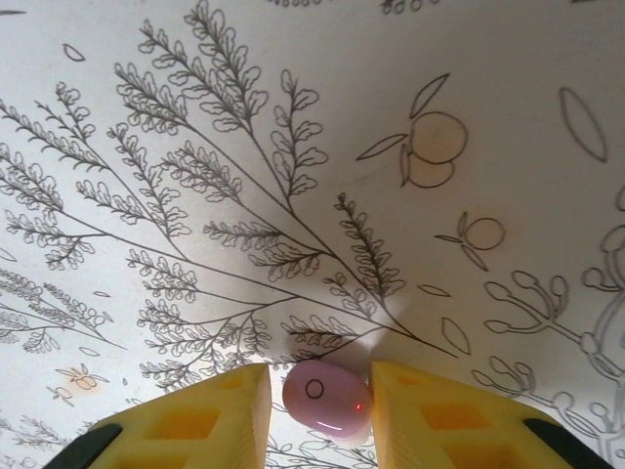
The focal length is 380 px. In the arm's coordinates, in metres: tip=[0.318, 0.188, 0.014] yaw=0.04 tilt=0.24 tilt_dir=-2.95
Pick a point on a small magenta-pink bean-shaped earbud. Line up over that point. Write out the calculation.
Small magenta-pink bean-shaped earbud: pixel (327, 399)
Spot straight below the gripper: (320, 379)
Gap right in the picture ≈ 0.003 m
Gap up in the picture ≈ -0.002 m
Picture right, in the arm's axes = (cos(yaw), sin(yaw)) = (cos(0.04), sin(0.04)) = (0.999, 0.040)
Picture up, in the arm's axes = (-sin(yaw), cos(yaw)) = (-0.040, 0.999)
Move = gap right × picture right + gap up × picture up = 0.003 × (0.999, 0.040) + (-0.002) × (-0.040, 0.999) = (0.003, -0.002) m
New position = tip + move = (0.318, 0.188) + (0.003, -0.002) = (0.321, 0.186) m
Length of the move = √(0.003² + (-0.002)²) = 0.004 m
Lined up to begin with (within 0.02 m)? 0.004 < 0.02, so yes
